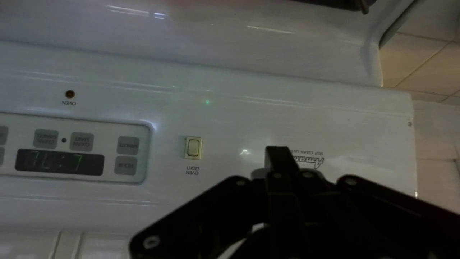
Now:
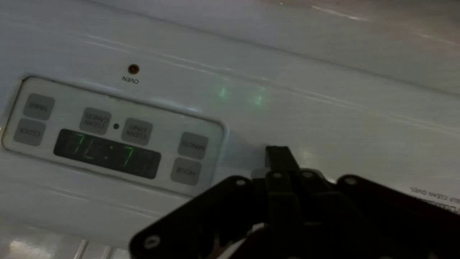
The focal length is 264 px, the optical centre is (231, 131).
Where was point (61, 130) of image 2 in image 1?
[19, 150]
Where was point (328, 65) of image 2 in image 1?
[223, 70]
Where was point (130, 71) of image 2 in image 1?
[67, 96]
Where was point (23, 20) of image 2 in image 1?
out of view
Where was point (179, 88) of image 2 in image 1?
[110, 104]
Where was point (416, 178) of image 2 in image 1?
[292, 143]
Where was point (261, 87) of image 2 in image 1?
[174, 94]
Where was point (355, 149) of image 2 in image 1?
[248, 129]
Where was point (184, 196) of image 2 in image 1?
[128, 183]
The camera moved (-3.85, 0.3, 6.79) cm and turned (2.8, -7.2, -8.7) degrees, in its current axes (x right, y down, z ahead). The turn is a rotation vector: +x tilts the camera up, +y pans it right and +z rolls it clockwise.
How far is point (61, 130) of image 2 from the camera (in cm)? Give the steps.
In image 1: (19, 150)
Lens distortion: small
With the camera's turn undone = (19, 150) rotated by (-2.8, 7.2, 8.7) degrees = (67, 134)
Shift in x = 67 - 61 = 6 px, too small to triangulate
Estimated depth ≈ 18.0 cm
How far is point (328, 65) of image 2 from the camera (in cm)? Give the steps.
In image 1: (223, 70)
Lens distortion: small
With the camera's turn undone = (223, 70) rotated by (-2.8, 7.2, 8.7) degrees = (264, 85)
Shift in x = 264 - 328 = -64 px
Pixels from centre = 264 - 231 = 33 px
Depth = (focal length * move right - pixels from centre * move ahead) / shift = (264 * (-3.85) - 33 * 6.79) / (-64) = (-1016.4 - 224.07) / (-64) = -1240.47 / (-64) = 19.4 cm
